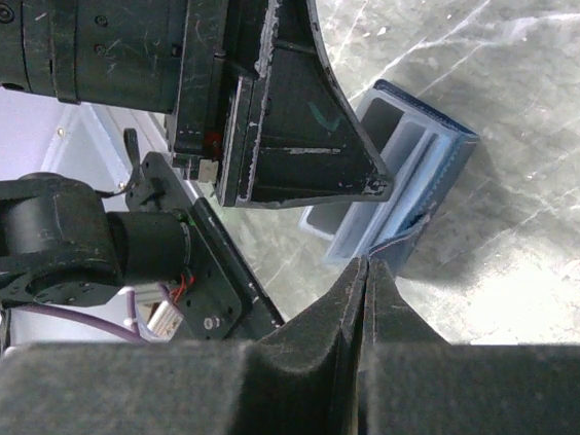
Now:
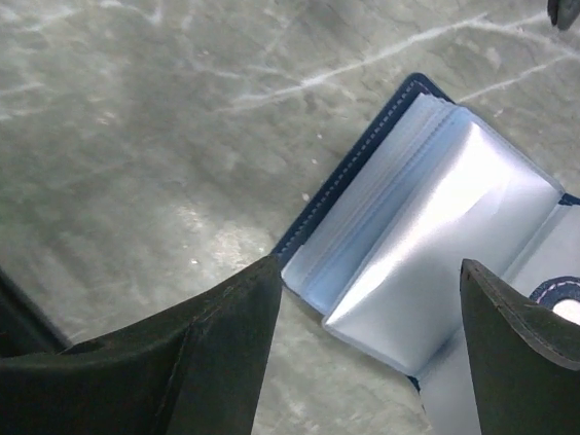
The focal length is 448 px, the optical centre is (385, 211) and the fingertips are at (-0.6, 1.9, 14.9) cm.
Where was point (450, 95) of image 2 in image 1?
[410, 94]
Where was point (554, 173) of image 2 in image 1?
[483, 129]
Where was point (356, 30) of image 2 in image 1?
[357, 73]
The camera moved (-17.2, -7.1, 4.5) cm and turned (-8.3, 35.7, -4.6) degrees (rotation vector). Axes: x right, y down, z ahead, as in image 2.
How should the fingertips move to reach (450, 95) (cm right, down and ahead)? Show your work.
In image 1: (410, 94)
Lens distortion: small
With the camera's turn undone = (410, 94) rotated by (8.3, -35.7, 4.6) degrees = (108, -20)
Shift in x = 108 - 450 = -342 px
Pixels from centre = 108 - 385 = -277 px
Depth = (focal length * move right - pixels from centre * move ahead) / shift = (448 * (-17.2) - (-277) * 4.5) / (-342) = (-7705.6 - (-1246.5)) / (-342) = -6459.1 / (-342) = 18.9 cm
Right of the camera = (x - centre x) * depth / focal length = (450 - 385) * 18.9 / 448 = 2.7 cm
Down from the camera = (y - centre y) * depth / focal length = (95 - 211) * 18.9 / 448 = -4.9 cm
From the fingertips = (right, down, depth) - fingertips = (2.7, -4.9, 18.9) - (-0.6, 1.9, 14.9) = (3.3, -6.8, 4.0) cm
Between the fingers? no
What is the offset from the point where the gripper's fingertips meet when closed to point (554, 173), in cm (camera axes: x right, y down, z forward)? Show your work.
In image 1: (483, 129)
Lens distortion: small
With the camera's turn undone = (483, 129) rotated by (8.3, -35.7, 4.6) degrees = (200, 47)
Shift in x = 200 - 554 = -354 px
Pixels from centre = 200 - 385 = -185 px
Depth = (focal length * move right - pixels from centre * move ahead) / shift = (448 * (-17.2) - (-185) * 4.5) / (-354) = (-7705.6 - (-832.5)) / (-354) = -6873.1 / (-354) = 19.4 cm
Right of the camera = (x - centre x) * depth / focal length = (554 - 385) * 19.4 / 448 = 7.3 cm
Down from the camera = (y - centre y) * depth / focal length = (173 - 211) * 19.4 / 448 = -1.6 cm
From the fingertips = (right, down, depth) - fingertips = (7.3, -1.6, 19.4) - (-0.6, 1.9, 14.9) = (7.9, -3.5, 4.5) cm
Between the fingers? no
